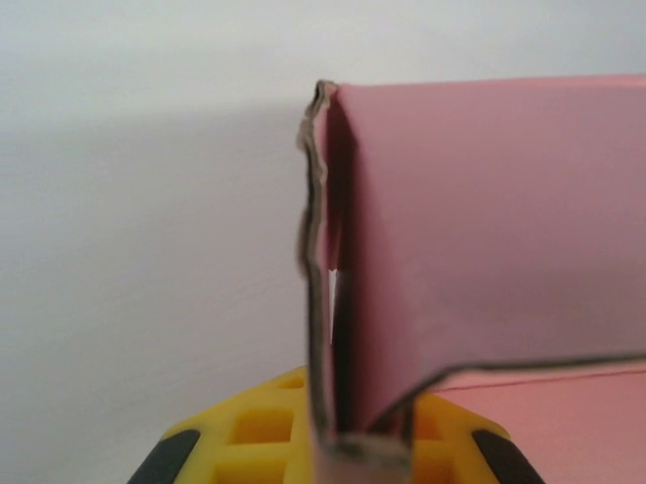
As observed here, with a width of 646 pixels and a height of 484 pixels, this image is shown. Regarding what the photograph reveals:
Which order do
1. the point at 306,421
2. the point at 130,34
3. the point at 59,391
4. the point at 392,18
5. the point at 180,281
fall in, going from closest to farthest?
1. the point at 306,421
2. the point at 59,391
3. the point at 180,281
4. the point at 130,34
5. the point at 392,18

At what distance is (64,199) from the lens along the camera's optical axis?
17.1cm

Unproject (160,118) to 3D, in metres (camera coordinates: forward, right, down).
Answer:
(0.199, -0.080, -0.063)

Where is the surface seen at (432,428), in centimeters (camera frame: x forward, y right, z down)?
(6.7, 1.9, 3.2)

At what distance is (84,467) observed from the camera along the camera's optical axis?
5.46 inches

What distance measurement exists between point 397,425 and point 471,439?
0.048 ft

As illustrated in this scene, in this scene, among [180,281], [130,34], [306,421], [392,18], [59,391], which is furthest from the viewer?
[392,18]

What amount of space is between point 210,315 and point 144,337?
27mm

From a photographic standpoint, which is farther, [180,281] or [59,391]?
[180,281]

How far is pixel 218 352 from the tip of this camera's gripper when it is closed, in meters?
0.086

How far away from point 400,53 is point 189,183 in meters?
0.175

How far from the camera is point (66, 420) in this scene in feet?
0.467

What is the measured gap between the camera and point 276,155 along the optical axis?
0.693 feet

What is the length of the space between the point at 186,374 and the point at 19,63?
0.169 meters

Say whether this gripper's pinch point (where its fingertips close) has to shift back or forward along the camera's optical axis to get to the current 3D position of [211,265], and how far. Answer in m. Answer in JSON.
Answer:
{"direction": "forward", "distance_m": 0.086}

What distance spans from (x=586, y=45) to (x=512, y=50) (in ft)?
0.308

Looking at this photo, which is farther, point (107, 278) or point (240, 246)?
point (240, 246)

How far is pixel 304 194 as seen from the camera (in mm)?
207

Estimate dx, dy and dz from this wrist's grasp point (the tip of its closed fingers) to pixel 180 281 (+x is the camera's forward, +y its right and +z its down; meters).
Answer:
(0.080, -0.063, -0.017)

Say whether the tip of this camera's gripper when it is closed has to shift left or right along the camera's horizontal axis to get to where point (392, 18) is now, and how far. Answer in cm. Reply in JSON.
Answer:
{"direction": "right", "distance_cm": 5.0}

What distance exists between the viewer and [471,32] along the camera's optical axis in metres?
0.306

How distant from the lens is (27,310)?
15.2 cm

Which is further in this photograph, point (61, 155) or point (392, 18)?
point (392, 18)

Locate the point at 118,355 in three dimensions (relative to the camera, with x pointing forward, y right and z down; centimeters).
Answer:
(15.5, -7.9, 4.5)

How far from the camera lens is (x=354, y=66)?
0.833 feet

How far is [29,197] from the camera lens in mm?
167

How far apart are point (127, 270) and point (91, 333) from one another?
0.093 feet
